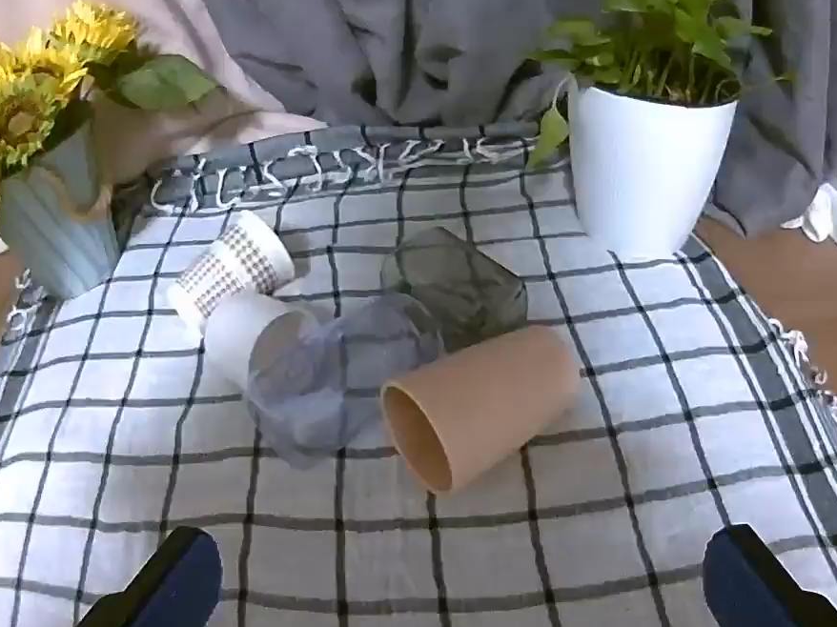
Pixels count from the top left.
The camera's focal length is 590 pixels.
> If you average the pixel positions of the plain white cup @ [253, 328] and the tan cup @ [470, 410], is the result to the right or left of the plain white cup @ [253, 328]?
Right.
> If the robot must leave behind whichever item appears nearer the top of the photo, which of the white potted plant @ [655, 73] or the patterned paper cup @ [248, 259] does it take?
The patterned paper cup.
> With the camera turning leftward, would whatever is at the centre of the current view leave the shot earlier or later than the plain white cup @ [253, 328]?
Earlier.
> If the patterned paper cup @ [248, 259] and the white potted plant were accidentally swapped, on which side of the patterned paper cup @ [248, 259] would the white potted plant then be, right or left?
Left.
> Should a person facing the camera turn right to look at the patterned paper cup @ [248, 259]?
Yes.
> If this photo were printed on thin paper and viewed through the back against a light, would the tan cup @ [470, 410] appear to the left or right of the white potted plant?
Right.
